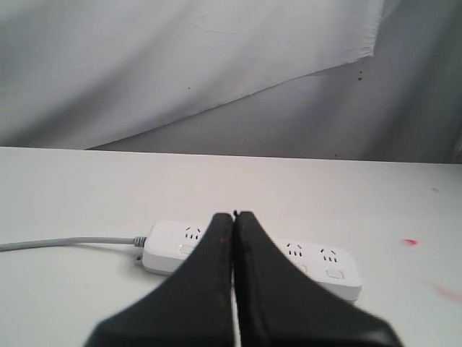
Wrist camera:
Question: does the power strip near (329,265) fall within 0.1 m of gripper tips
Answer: no

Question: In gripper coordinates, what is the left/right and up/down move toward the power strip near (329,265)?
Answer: right 0.112 m; down 0.187 m

